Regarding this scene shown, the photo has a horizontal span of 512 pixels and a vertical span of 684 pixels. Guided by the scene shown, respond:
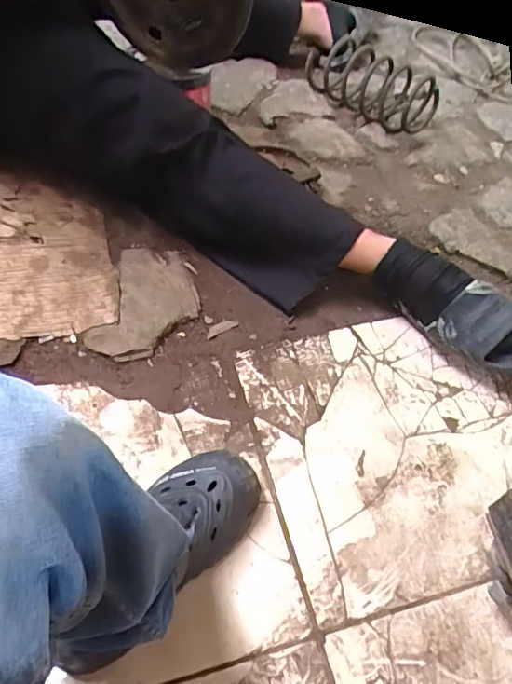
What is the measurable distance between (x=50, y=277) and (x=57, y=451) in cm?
65.6

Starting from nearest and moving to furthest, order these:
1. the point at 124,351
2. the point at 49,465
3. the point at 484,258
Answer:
the point at 49,465, the point at 124,351, the point at 484,258

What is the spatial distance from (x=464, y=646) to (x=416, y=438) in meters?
0.250

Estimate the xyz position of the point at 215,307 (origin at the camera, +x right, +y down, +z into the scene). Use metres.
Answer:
(-0.065, -0.054, 0.850)

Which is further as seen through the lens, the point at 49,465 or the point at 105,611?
the point at 105,611

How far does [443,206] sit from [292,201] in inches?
13.06

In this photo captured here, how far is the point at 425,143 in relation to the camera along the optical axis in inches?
43.74

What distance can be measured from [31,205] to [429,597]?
0.844 metres

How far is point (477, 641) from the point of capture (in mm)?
594

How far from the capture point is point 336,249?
0.811 m

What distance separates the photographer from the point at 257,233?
2.855 feet

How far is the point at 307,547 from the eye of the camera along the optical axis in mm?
643

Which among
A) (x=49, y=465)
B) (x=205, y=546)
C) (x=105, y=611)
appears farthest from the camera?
(x=205, y=546)

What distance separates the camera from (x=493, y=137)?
1.160 meters

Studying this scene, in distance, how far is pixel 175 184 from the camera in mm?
896

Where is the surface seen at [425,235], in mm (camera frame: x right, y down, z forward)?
(302, -190, 946)

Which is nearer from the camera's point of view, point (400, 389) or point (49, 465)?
point (49, 465)

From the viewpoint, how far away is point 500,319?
743mm

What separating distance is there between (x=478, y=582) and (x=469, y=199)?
697mm

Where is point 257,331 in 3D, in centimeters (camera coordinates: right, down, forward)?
(0.2, -1.7, 83.2)

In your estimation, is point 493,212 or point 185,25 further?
point 493,212

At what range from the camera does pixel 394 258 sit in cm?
78.1

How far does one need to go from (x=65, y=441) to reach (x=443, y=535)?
1.837 feet
